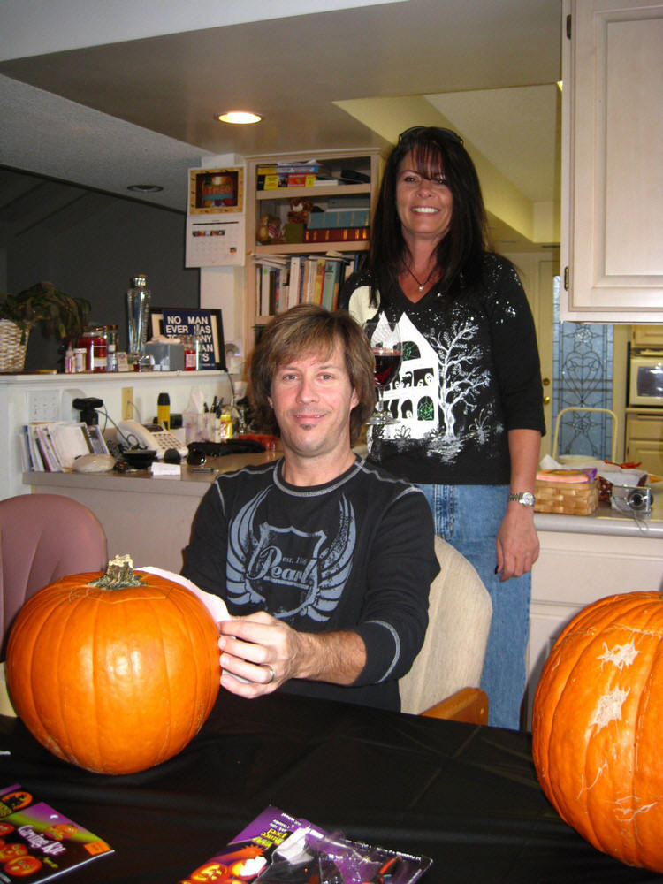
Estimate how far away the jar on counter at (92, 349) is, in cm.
291.6
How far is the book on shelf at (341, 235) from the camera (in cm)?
373.0
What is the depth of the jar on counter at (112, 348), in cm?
298.8
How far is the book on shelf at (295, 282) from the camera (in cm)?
379.3
